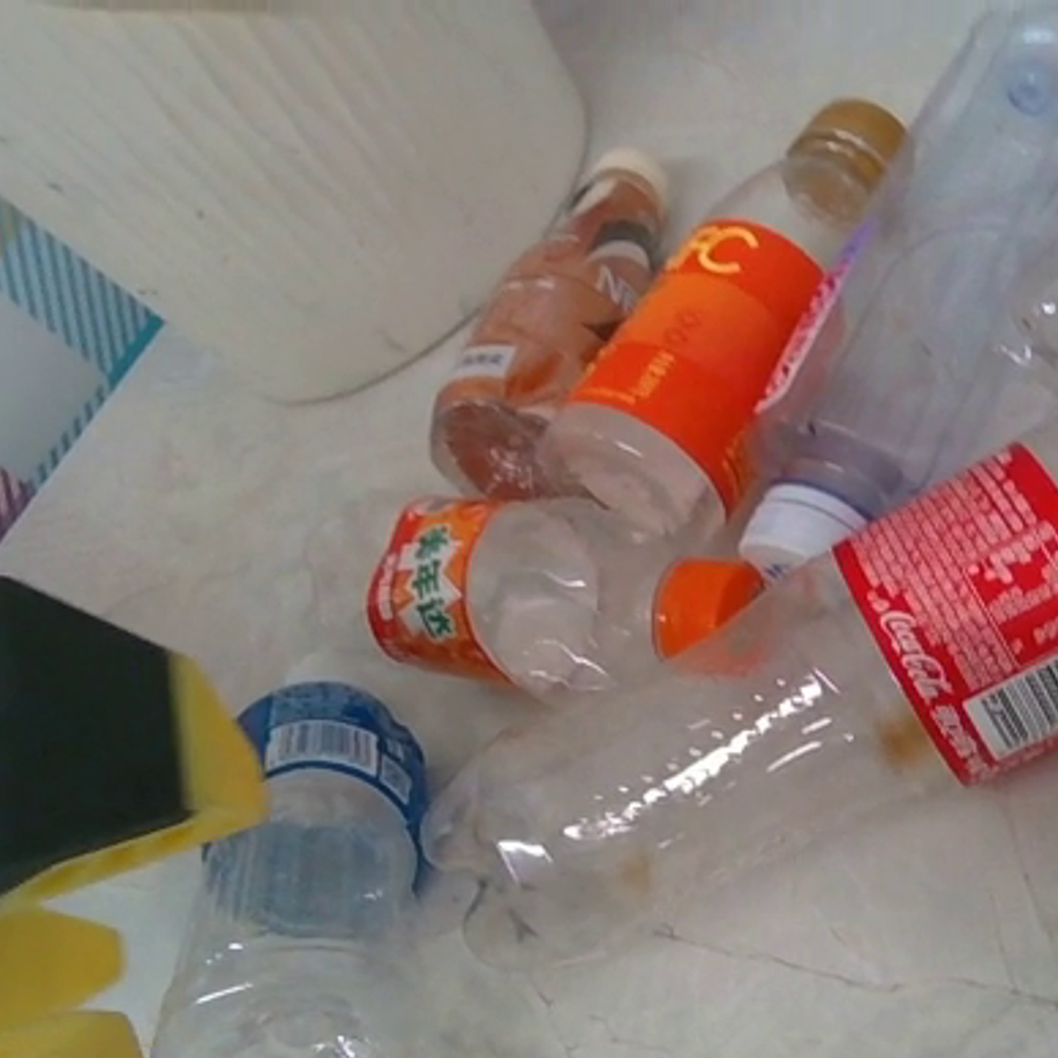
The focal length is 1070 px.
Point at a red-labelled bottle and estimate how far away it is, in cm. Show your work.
Location: (991, 617)
Opposite edges: (916, 502), (1030, 759)
Span in the image = sqrt((1030 - 916)^2 + (759 - 502)^2) = 281 px
True span: about 5.9 cm
Distance = focal length * true span / span in the image = 1070 * 5.9 / 281 = 22.5 cm
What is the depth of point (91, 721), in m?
0.19
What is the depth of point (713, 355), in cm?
29.2
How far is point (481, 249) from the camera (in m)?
0.46
